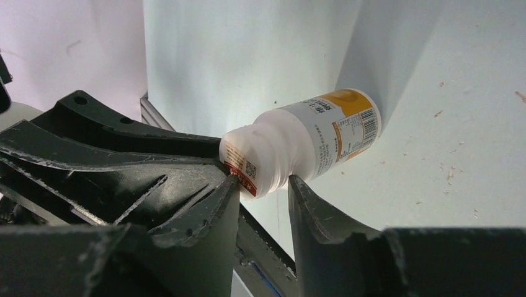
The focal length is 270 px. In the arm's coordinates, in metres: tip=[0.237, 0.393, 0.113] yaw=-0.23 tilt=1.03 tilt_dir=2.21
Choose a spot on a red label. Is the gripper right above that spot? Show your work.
Red label: at (247, 182)
Where the gripper would land: (264, 180)
Gap right in the picture ≈ 0.001 m
Gap up in the picture ≈ 0.002 m
Picture right, in the arm's axes = (cos(yaw), sin(yaw)) = (cos(-0.23), sin(-0.23)) = (0.974, -0.228)
Picture up, in the arm's axes = (-sin(yaw), cos(yaw)) = (0.228, 0.974)
Move = gap right × picture right + gap up × picture up = 0.001 × (0.974, -0.228) + 0.002 × (0.228, 0.974) = (0.001, 0.002) m
New position = tip + move = (0.237, 0.393) + (0.001, 0.002) = (0.238, 0.395) m
Length of the move = √(0.001² + 0.002²) = 0.002 m
Lined up (within 0.02 m)? 0.002 < 0.02, so yes
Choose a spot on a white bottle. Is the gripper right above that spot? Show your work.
White bottle: at (307, 135)
Where the gripper would land: (264, 180)
Gap right in the picture ≈ 0.011 m
Gap up in the picture ≈ 0.024 m
Picture right, in the arm's axes = (cos(yaw), sin(yaw)) = (cos(-0.23), sin(-0.23)) = (0.974, -0.228)
Picture up, in the arm's axes = (-sin(yaw), cos(yaw)) = (0.228, 0.974)
Move = gap right × picture right + gap up × picture up = 0.011 × (0.974, -0.228) + 0.024 × (0.228, 0.974) = (0.016, 0.021) m
New position = tip + move = (0.237, 0.393) + (0.016, 0.021) = (0.253, 0.414) m
Length of the move = √(0.016² + 0.021²) = 0.026 m
Lined up (within 0.02 m)? 0.026 ≥ 0.02, so no
